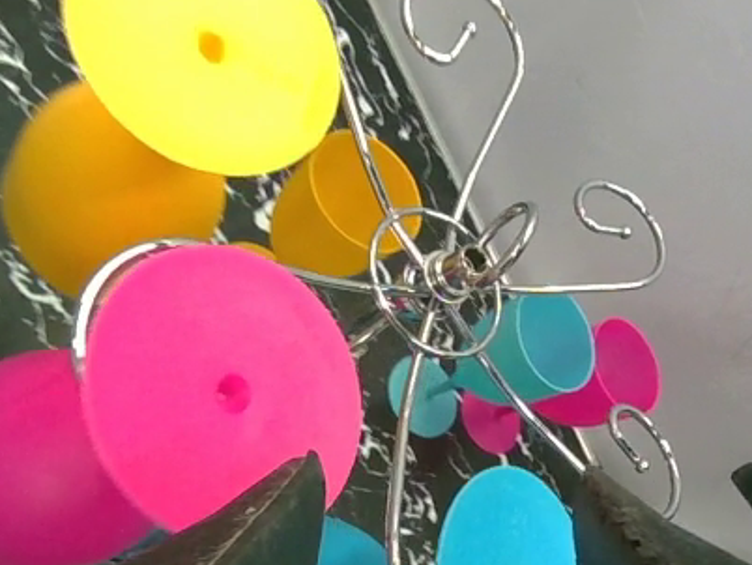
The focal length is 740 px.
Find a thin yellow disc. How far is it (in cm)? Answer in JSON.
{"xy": [199, 34], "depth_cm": 19.9}
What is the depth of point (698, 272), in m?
0.676
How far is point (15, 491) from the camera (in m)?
0.224
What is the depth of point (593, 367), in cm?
55.9
